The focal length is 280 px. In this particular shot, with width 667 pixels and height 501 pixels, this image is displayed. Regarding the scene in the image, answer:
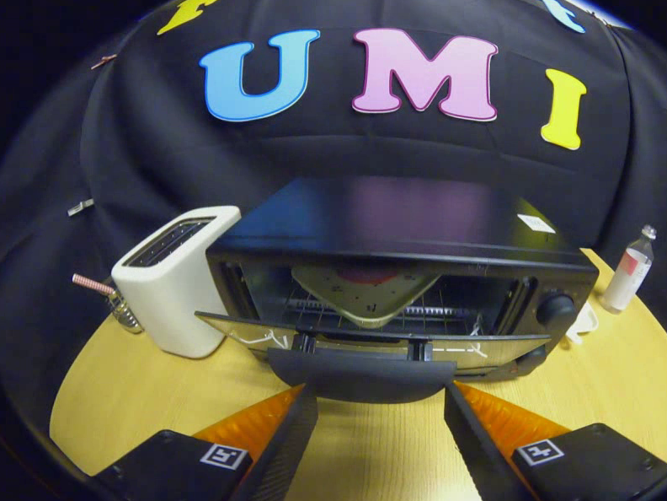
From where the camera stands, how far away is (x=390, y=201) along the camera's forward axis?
0.873ft

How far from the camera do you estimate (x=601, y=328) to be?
0.259m

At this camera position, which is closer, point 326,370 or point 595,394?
point 326,370

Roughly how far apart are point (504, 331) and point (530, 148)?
0.665 m

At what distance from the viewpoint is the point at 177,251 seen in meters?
0.277

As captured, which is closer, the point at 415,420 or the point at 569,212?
the point at 415,420

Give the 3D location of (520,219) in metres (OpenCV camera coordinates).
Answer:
(0.170, -0.038, 0.212)

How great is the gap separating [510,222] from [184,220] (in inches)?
16.85

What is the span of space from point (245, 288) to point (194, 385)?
0.182m

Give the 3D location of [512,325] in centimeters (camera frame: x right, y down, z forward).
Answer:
(14.5, 6.8, 18.4)

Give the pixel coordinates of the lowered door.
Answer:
[353,343]

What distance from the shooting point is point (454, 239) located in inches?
7.34

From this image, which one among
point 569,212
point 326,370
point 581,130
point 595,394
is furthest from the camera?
point 569,212

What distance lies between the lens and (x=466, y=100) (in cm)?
53.0

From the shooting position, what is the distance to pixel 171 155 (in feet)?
2.067

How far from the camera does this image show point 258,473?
55 millimetres

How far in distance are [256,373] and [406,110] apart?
2.197 ft

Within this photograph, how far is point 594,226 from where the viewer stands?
0.631m

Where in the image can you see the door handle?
(361, 376)
